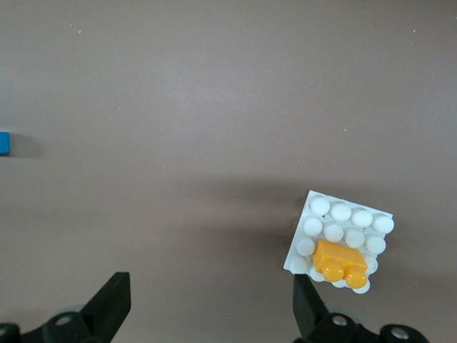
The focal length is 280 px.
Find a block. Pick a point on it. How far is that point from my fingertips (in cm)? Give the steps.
Where the fingertips would meet: at (213, 279), depth ≈ 16.4 cm
Block: at (340, 261), depth ≈ 36.8 cm
Forward = object depth - fingertip depth = 36.8 - 16.4 = 20.4 cm
Right of the fingertips ≈ 15.8 cm
Down from the fingertips ≈ 5.3 cm
Total distance = √(forward² + right² + down²) = √(20.4² + 15.8² + 5.3²) = 26.3 cm
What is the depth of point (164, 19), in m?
0.383
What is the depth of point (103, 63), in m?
0.395
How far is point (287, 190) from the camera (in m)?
0.410
